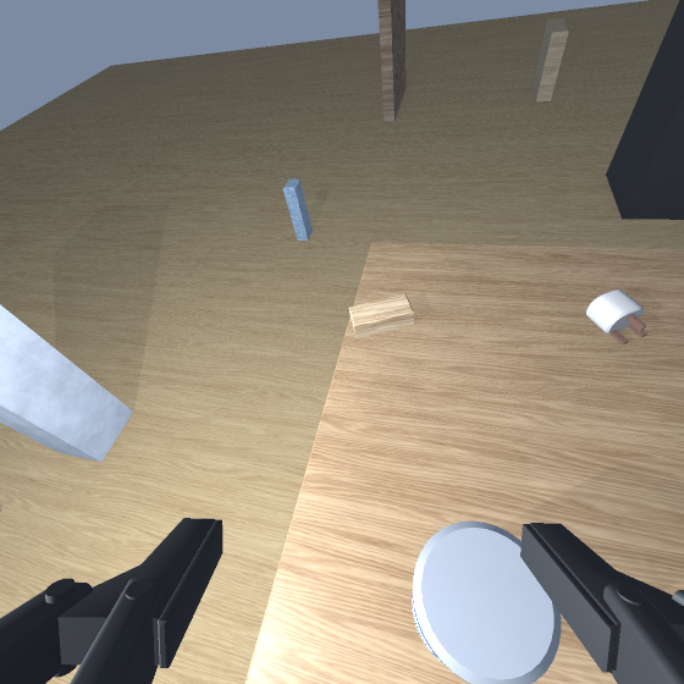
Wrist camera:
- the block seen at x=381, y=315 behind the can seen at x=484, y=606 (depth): 25.1 centimetres
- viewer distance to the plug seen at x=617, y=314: 36.7 centimetres
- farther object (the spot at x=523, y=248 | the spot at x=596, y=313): The spot at x=523, y=248
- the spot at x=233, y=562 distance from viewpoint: 91.8 centimetres
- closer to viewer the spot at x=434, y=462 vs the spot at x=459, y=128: The spot at x=434, y=462
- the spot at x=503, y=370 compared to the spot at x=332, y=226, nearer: The spot at x=503, y=370
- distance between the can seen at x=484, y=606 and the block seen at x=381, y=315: 29.4 centimetres
